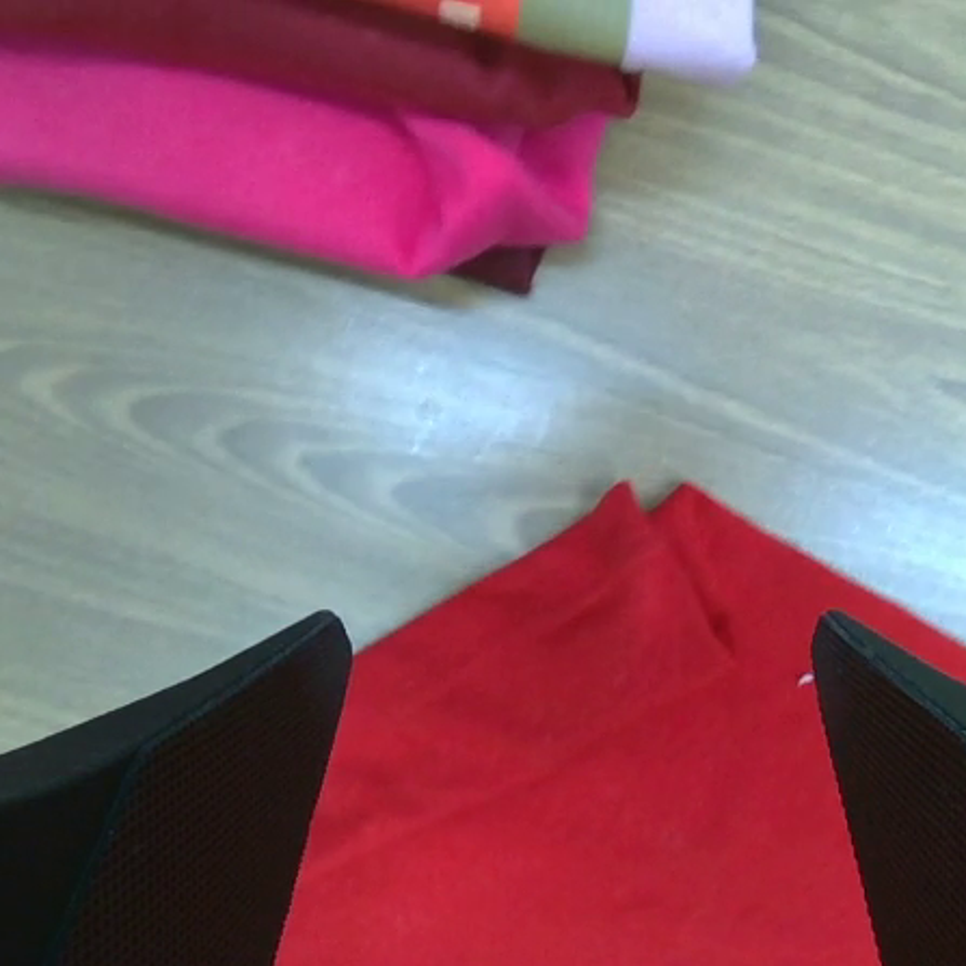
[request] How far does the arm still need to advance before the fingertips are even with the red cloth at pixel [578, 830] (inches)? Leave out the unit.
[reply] 0.4
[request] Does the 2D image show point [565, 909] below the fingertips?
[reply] yes
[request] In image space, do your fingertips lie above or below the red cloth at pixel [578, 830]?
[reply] above
